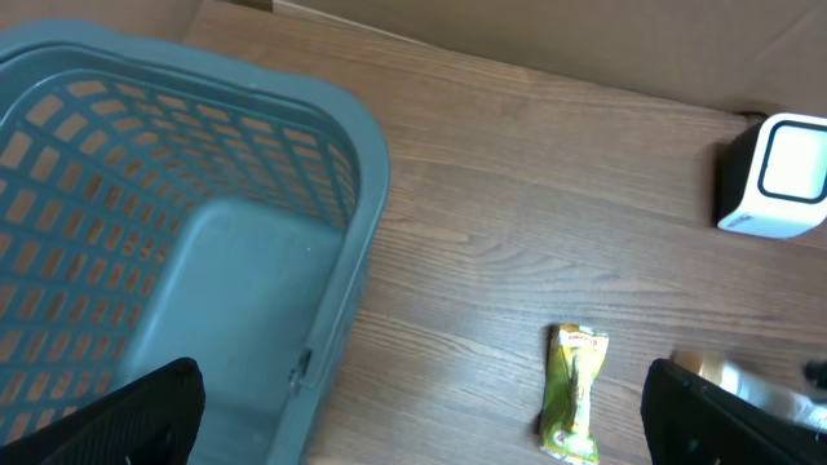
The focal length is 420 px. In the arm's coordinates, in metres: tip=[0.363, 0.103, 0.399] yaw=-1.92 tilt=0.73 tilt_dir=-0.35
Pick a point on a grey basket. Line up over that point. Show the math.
Grey basket: pixel (194, 162)
Spot straight below the gripper: (414, 358)
Gap right in the image ≈ -0.224 m
Gap up in the image ≈ 0.190 m
Image right, in the arm's axes = (cos(yaw), sin(yaw)) = (cos(-1.92), sin(-1.92)) = (-0.342, -0.940)
Image up, in the arm's axes = (-sin(yaw), cos(yaw)) = (0.940, -0.342)
Move = gap right × image right + gap up × image up = -0.224 × (-0.342, -0.940) + 0.190 × (0.940, -0.342) = (0.255, 0.146) m
New position = tip + move = (0.363, 0.103) + (0.255, 0.146) = (0.618, 0.249) m
Distance to move = √(0.255² + 0.146²) = 0.294 m
Lined up before moving (within 0.02 m)? 0.294 ≥ 0.02, so no
